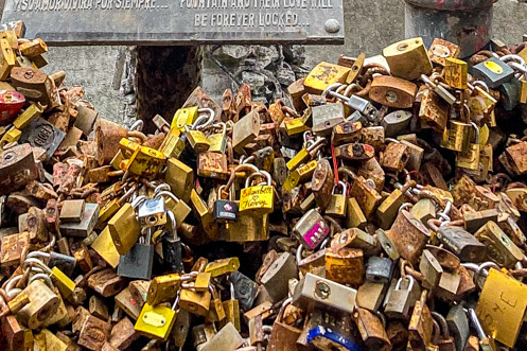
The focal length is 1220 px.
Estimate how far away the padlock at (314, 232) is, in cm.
242.6
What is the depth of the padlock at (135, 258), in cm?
246.7
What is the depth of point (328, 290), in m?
2.21
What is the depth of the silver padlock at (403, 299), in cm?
223.4
